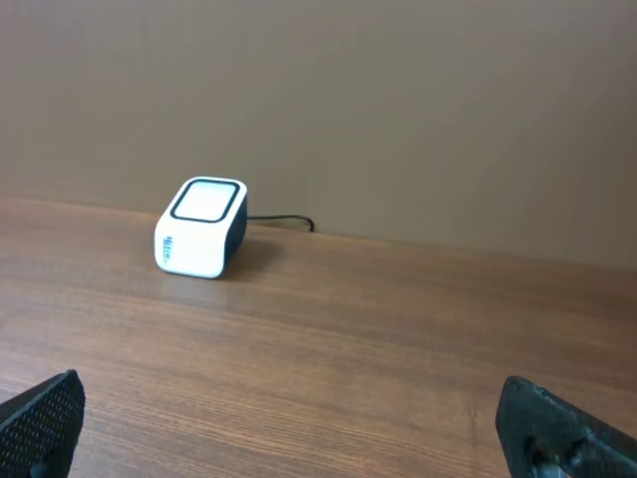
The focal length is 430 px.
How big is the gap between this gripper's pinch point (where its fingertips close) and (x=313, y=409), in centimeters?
25.7

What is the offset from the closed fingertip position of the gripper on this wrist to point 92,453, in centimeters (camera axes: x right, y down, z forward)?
(-14.8, 11.2, 18.8)

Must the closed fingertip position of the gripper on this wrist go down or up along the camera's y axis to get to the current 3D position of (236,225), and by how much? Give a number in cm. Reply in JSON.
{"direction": "up", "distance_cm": 5.2}

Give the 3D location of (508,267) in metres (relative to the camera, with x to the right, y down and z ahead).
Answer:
(0.246, 0.037, 0.573)

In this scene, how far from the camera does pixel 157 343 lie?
393mm

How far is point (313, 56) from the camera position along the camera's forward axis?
1.791 ft

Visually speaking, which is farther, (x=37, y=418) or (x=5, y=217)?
(x=5, y=217)

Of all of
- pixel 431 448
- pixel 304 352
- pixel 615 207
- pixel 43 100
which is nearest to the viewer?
pixel 431 448

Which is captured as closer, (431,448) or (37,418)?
(37,418)

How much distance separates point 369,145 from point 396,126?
4.1cm

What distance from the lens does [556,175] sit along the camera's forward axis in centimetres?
55.8

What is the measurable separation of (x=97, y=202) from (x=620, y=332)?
73.1 cm

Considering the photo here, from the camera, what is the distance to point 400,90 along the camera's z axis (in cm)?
54.6

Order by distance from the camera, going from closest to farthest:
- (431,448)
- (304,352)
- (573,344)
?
(431,448) < (304,352) < (573,344)

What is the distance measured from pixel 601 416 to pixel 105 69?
2.287ft

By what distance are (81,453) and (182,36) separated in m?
0.503

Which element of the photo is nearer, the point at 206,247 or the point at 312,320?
the point at 312,320

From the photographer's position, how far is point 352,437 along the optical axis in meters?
0.312

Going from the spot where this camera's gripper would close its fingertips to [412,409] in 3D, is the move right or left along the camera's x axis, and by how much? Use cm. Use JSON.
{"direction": "right", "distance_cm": 7.9}

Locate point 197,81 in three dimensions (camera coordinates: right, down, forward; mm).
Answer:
(-168, -217, 583)

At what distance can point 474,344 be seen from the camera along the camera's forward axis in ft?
1.383

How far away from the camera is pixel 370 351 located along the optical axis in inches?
15.87

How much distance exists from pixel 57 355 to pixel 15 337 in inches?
2.22

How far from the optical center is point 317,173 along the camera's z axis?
609 millimetres

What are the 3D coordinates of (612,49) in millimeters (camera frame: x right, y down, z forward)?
(324, -209, 493)

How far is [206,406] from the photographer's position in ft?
1.075

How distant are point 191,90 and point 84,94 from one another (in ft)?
0.575
